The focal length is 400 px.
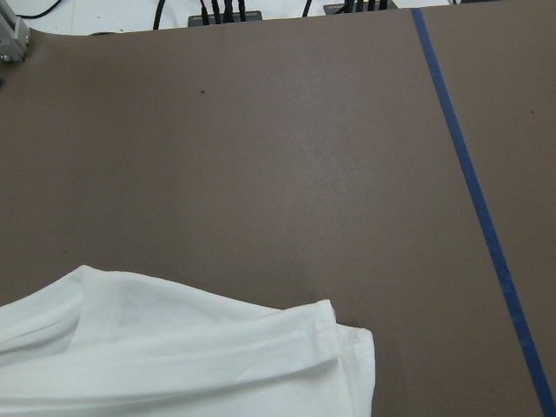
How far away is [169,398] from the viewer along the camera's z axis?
263 mm

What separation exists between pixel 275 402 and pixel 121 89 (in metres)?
0.289

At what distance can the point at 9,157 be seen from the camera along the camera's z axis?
0.333m

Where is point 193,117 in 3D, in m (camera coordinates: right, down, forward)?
(-0.075, -0.078, 0.351)

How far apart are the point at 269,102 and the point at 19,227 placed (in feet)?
0.742

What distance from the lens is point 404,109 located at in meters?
0.357

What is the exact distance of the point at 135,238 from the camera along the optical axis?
307mm

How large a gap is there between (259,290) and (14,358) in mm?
172

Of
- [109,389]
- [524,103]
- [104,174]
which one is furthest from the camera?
[524,103]

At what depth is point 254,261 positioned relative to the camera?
0.302 m

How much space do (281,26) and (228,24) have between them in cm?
5.2

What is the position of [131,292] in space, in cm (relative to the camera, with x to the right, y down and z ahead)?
(-10.6, 6.1, 29.0)

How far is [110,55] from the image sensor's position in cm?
37.6

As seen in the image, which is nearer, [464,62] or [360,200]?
[360,200]

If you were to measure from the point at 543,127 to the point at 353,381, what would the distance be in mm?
274

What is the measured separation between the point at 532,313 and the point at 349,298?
0.131m

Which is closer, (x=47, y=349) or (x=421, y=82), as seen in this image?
(x=47, y=349)

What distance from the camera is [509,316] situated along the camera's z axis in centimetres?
28.8

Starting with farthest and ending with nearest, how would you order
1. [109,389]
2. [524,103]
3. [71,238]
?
[524,103]
[71,238]
[109,389]

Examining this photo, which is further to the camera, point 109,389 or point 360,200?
point 360,200

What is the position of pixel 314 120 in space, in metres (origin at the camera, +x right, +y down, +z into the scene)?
(0.031, -0.076, 0.351)

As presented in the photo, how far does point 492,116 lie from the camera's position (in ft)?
1.163

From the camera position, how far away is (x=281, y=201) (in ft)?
1.053
